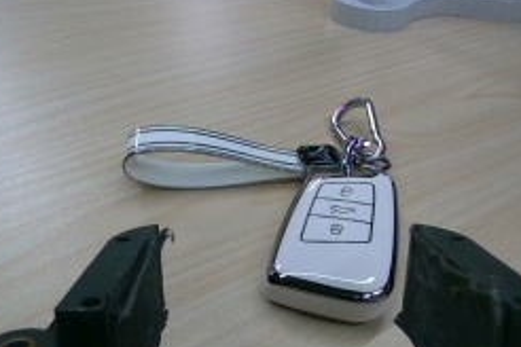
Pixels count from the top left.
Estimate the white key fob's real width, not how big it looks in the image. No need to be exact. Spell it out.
Four centimetres.

